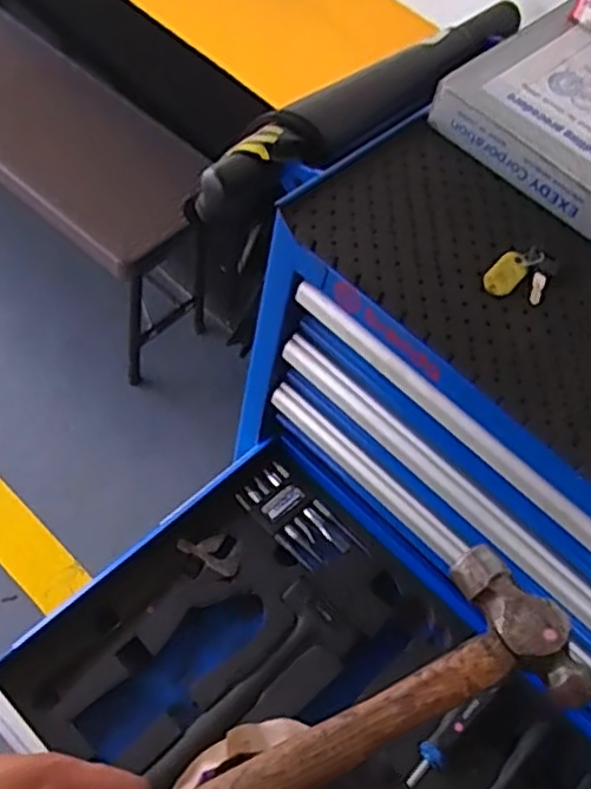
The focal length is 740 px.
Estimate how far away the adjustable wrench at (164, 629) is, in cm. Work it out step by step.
Edges: (234, 537), (75, 722)
True size across the line of sight ≈ 24.2 cm
Apparent size = √((234 − 75)² + (722 − 537)²) = 244 px
Depth = focal length × true size ÷ apparent size = 740 × 24.2 ÷ 244 = 73.4 cm
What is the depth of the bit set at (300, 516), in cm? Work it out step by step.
Edges: (253, 474), (335, 559)
True size across the line of sight ≈ 12.7 cm
Apparent size = √((335 − 253)² + (559 − 474)²) = 118 px
Depth = focal length × true size ÷ apparent size = 740 × 12.7 ÷ 118 = 79.6 cm
